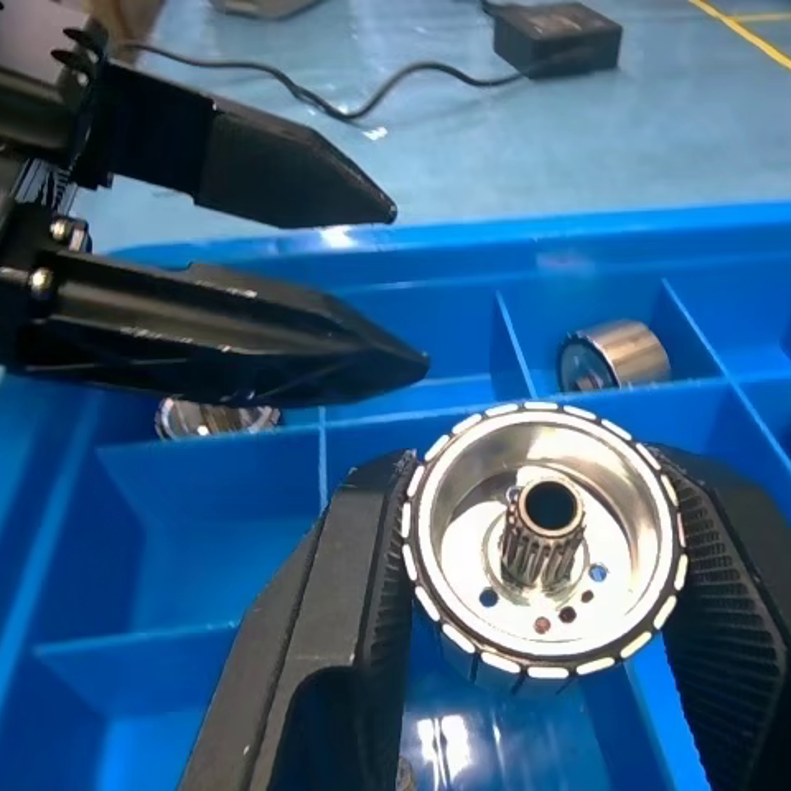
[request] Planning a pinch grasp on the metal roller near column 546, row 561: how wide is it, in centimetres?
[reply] 3.4 cm
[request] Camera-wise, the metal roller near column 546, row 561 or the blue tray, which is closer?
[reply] the metal roller
